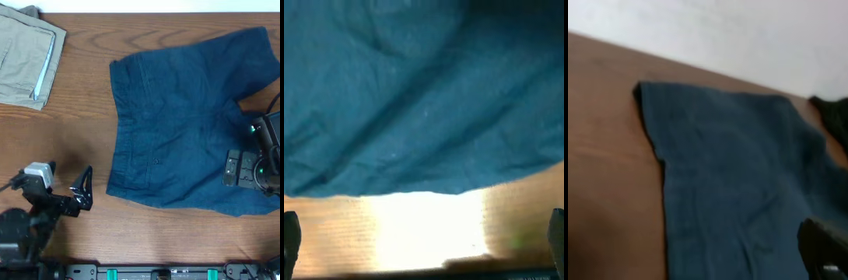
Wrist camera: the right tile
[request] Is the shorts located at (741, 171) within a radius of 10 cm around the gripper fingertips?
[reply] Nope
